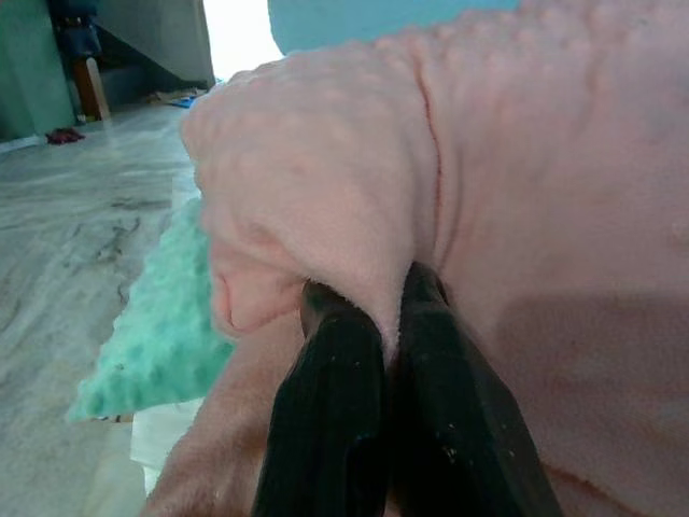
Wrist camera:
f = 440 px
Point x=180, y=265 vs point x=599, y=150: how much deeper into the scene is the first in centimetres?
17
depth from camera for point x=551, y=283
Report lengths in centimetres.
9
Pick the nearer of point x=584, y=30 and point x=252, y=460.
point x=252, y=460
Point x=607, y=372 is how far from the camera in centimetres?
8
